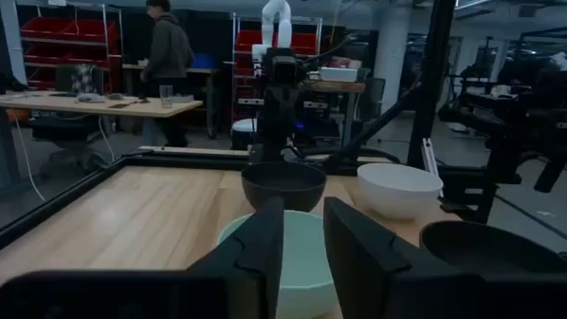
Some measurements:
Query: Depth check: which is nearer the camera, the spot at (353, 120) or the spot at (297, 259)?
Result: the spot at (297, 259)
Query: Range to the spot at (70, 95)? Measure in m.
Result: 2.67 m
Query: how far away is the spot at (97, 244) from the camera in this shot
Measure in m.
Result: 0.41 m
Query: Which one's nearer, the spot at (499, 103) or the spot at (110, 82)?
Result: the spot at (499, 103)
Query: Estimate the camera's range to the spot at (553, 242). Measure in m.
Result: 2.28 m
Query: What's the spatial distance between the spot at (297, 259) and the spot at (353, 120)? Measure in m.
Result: 2.48 m
